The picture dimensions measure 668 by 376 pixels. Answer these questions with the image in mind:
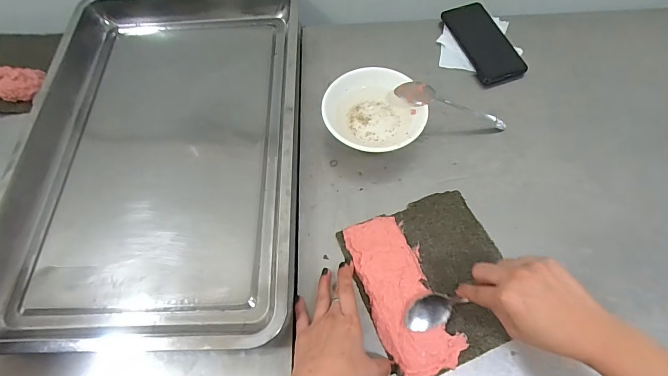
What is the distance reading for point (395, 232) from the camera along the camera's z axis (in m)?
0.47

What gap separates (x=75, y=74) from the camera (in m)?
0.59

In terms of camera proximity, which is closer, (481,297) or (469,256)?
(481,297)

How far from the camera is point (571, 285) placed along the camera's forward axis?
12.74 inches

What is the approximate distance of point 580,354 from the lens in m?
0.30

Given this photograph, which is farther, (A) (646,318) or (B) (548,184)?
(B) (548,184)

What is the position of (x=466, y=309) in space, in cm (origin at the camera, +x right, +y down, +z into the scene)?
(15.6, 14.3, 43.2)

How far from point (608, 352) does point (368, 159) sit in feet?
1.12

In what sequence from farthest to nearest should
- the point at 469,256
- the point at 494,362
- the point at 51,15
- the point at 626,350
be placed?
1. the point at 51,15
2. the point at 469,256
3. the point at 494,362
4. the point at 626,350

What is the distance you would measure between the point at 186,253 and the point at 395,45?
1.588ft

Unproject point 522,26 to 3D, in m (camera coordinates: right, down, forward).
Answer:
(0.321, -0.274, 0.624)

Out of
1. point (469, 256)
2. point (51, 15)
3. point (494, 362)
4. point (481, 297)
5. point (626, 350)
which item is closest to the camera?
point (626, 350)

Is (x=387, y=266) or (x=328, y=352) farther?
(x=387, y=266)

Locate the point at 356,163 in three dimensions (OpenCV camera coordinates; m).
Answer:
(0.033, -0.035, 0.532)

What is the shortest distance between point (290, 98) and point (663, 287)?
20.41 inches

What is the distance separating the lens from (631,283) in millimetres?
436

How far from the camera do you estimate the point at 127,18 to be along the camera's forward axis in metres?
0.69

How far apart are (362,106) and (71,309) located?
0.47m

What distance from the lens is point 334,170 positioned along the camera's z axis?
52.5cm

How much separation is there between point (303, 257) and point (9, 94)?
1.764ft

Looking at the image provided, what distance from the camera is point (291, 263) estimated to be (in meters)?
0.47

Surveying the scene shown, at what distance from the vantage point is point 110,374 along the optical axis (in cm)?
42.2

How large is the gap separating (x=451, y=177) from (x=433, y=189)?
3.3 cm
